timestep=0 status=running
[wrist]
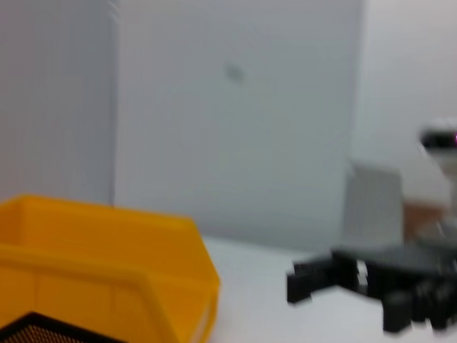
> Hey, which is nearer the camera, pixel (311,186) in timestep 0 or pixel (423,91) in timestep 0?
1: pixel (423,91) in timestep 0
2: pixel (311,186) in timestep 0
2
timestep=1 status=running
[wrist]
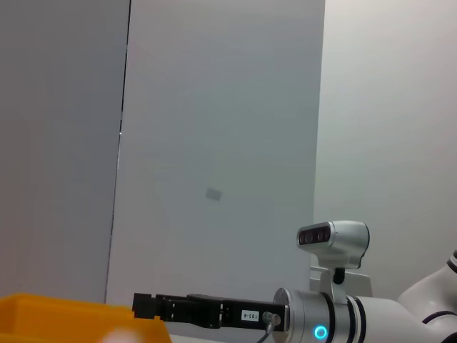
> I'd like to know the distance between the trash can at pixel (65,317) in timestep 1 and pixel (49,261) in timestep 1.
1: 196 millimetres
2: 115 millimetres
1
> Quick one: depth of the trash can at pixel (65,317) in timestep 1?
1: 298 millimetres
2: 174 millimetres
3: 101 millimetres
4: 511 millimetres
4
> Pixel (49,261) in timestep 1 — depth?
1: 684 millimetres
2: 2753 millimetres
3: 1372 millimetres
1
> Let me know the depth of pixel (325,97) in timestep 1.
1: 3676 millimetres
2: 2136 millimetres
2
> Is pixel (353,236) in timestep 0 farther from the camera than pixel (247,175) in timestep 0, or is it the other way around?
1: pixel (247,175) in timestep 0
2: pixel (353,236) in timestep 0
2
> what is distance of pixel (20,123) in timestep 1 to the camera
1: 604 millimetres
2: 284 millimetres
1
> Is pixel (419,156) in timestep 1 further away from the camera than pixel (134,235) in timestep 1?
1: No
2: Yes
2
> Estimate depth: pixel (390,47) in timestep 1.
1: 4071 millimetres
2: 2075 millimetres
2
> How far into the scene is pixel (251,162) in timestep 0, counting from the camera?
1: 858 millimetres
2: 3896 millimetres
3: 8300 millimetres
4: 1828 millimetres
1
